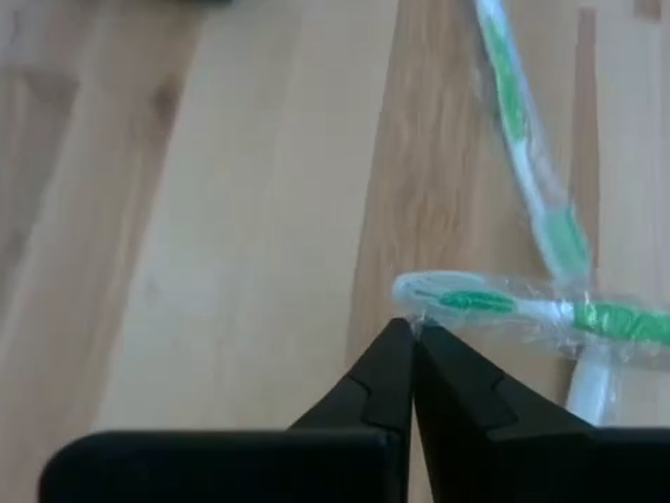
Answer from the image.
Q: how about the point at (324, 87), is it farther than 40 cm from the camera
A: no
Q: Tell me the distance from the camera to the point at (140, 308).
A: 18.2 cm
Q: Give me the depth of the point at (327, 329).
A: 18.1 cm
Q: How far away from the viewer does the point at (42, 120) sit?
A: 19.9 cm
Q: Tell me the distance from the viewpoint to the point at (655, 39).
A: 21.5 cm
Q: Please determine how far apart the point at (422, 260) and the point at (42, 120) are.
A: 16.9 cm
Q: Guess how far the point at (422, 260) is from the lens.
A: 18.7 cm
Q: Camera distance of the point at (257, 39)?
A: 21.0 cm
